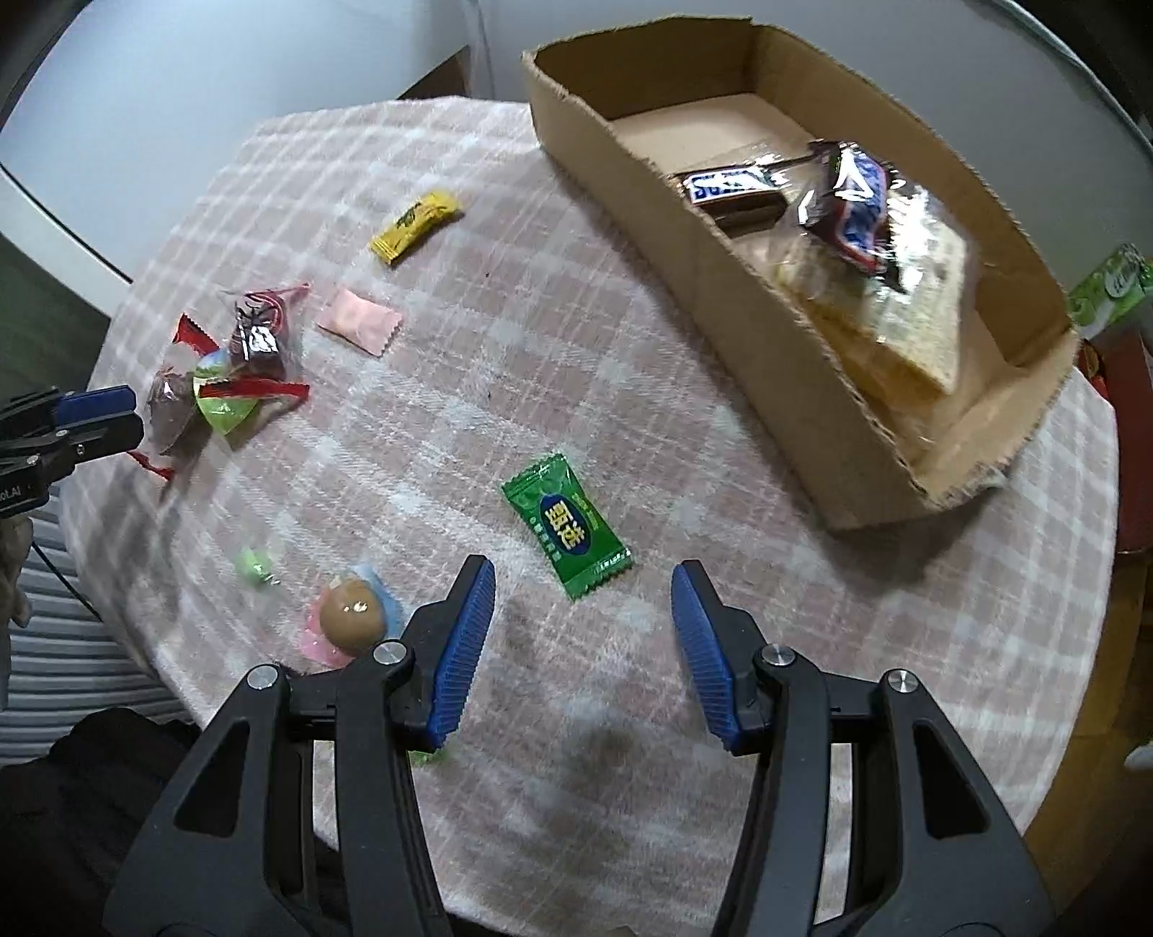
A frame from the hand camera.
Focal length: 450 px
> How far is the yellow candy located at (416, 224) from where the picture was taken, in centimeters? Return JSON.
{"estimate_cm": 19}
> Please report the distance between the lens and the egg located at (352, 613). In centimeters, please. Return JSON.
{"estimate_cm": 14}
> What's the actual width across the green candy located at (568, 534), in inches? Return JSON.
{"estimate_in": 1}
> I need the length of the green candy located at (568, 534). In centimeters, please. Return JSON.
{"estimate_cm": 5}
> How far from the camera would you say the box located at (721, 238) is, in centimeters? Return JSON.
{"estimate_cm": 11}
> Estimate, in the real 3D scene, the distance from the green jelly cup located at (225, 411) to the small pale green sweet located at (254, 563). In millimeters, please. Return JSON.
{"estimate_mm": 75}
